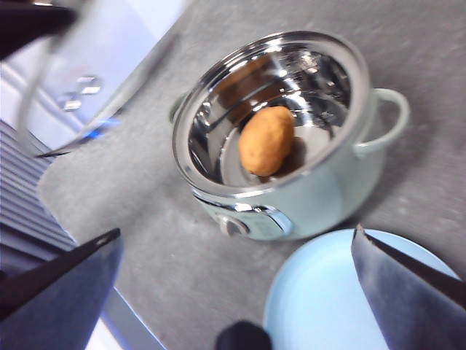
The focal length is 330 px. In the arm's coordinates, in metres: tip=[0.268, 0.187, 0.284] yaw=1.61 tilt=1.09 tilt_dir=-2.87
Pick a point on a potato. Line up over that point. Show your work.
Potato: at (266, 141)
Where the gripper would land: below the picture
Error right in the picture ~ -0.032 m
Error up in the picture ~ 0.208 m
Picture right, in the arm's axes = (cos(yaw), sin(yaw)) = (cos(1.61), sin(1.61)) = (-0.039, 0.999)
Picture up, in the arm's axes = (-sin(yaw), cos(yaw)) = (-0.999, -0.039)
Move = error right * picture right + error up * picture up = -0.032 * (-0.039, 0.999) + 0.208 * (-0.999, -0.039) = (-0.207, -0.040) m
New position = tip + move = (0.268, 0.187) + (-0.207, -0.040) = (0.061, 0.147) m
Distance to move = sqrt((-0.207)**2 + (-0.040)**2) = 0.211 m
Lined up before moving (within 0.02 m)? 0.211 >= 0.02, so no
